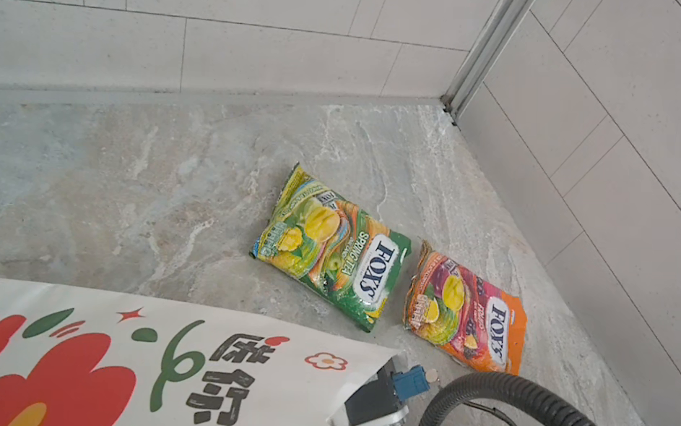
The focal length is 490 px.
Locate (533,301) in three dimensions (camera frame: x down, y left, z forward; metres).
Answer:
(0.115, -0.267, 0.633)

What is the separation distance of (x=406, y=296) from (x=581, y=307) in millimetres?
329

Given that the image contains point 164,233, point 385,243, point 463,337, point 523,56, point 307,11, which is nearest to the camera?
point 164,233

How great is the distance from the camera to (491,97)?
0.807 meters

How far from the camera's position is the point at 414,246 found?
2.009ft

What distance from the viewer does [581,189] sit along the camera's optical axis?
2.262ft

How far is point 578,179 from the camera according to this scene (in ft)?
2.275

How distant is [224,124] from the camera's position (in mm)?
617

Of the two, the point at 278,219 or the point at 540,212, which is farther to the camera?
the point at 540,212

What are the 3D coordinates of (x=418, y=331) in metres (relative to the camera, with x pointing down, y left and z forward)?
(0.126, -0.088, 0.525)

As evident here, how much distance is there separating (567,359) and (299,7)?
1.753ft

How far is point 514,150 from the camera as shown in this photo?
0.780m

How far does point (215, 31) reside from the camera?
2.044ft

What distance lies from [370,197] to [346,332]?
19.2cm

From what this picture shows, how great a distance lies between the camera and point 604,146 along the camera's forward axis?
659mm

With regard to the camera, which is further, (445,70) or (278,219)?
(445,70)

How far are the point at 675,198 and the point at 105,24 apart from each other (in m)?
0.679
